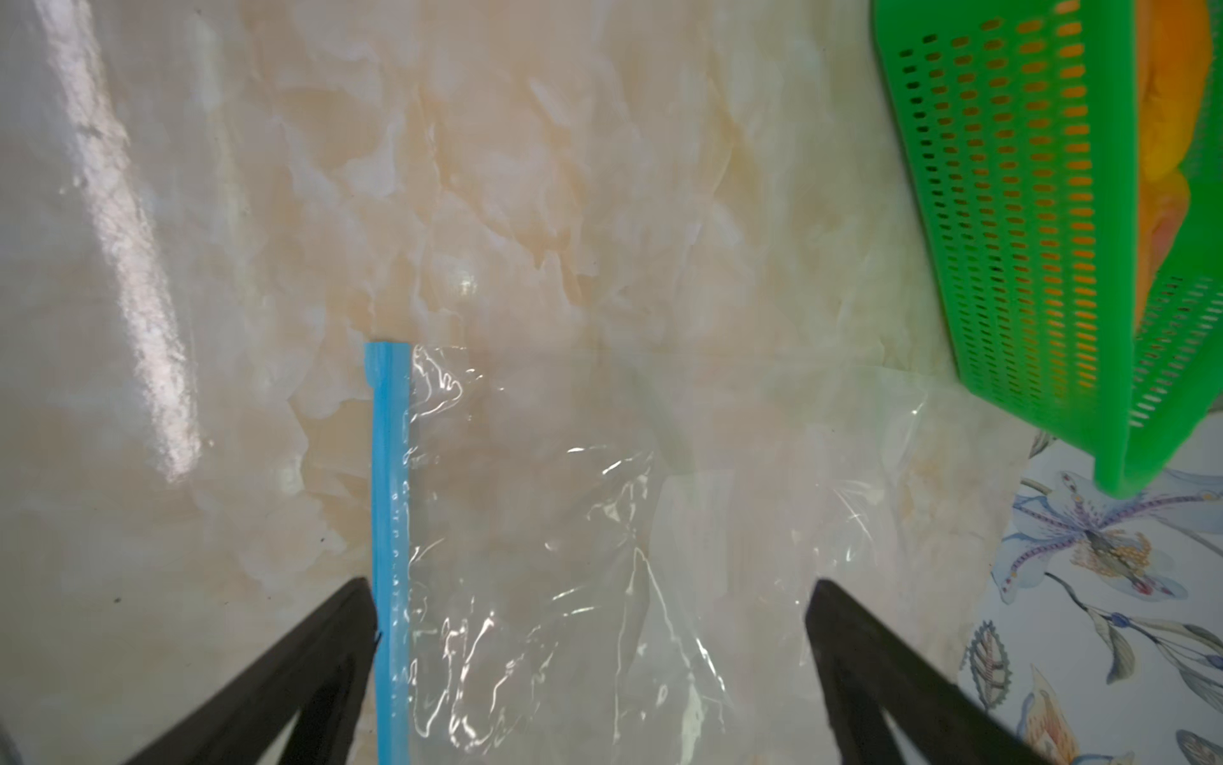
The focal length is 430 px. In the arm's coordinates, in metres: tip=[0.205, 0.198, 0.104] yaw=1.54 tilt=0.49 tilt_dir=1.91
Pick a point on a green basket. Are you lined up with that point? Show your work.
Green basket: pixel (1013, 88)
Going straight down, the gripper lands at: (497, 430)
Error right in the image ≈ 0.200 m
Error up in the image ≈ 0.128 m
Image right, in the arm's axes = (cos(yaw), sin(yaw)) = (cos(1.54), sin(1.54)) = (0.031, 1.000)
Image up, in the arm's axes = (-sin(yaw), cos(yaw)) = (-1.000, 0.031)
Move = error right × image right + error up × image up = 0.200 × (0.031, 1.000) + 0.128 × (-1.000, 0.031) = (-0.122, 0.204) m
Goal = tip + move = (0.205, 0.198) + (-0.122, 0.204) = (0.083, 0.402) m
Length of the move = √((-0.122)² + 0.204²) = 0.238 m
Lined up (within 0.02 m)? 0.238 ≥ 0.02, so no
